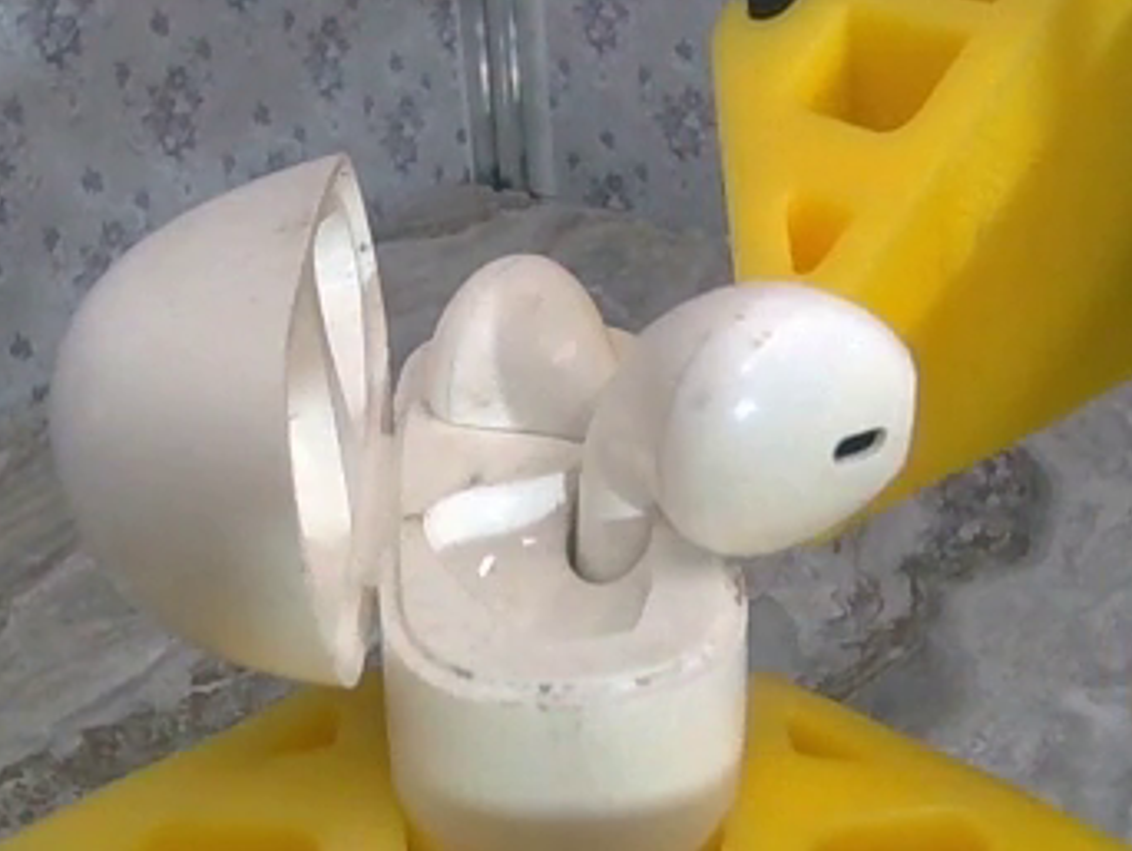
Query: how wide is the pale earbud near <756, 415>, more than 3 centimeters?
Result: no
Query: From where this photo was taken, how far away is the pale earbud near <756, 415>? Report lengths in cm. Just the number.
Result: 6.8
